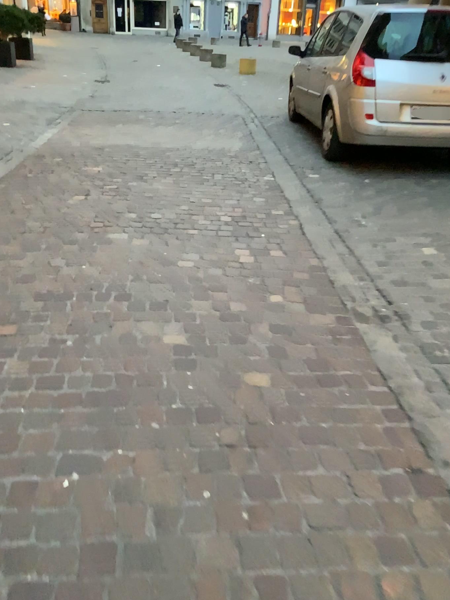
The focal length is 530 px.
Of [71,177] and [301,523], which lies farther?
[71,177]

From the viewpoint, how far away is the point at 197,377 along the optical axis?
7.08 ft

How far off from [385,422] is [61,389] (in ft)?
4.07

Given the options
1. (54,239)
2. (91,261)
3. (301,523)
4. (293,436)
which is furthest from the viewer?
(54,239)

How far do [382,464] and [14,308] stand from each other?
1.87m

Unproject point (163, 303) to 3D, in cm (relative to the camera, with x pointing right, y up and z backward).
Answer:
(-32, -2, -271)

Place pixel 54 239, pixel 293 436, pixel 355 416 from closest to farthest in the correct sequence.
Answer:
pixel 293 436, pixel 355 416, pixel 54 239

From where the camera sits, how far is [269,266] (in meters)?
3.19

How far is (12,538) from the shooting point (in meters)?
1.46

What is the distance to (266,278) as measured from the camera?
3.03m

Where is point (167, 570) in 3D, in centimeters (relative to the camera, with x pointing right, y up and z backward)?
(-15, -71, -138)

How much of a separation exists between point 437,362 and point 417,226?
73.1 inches

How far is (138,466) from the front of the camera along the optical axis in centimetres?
170

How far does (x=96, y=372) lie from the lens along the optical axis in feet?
7.10

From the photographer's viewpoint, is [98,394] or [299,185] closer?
[98,394]

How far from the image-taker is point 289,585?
136 centimetres

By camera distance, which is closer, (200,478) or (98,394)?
(200,478)

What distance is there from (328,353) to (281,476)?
2.64 ft

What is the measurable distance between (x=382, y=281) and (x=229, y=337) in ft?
3.71

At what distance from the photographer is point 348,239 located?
145 inches

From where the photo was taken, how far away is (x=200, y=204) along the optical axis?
4207 mm

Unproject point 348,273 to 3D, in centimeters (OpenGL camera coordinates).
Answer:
(74, 16, -315)

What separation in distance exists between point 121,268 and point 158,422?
138 cm
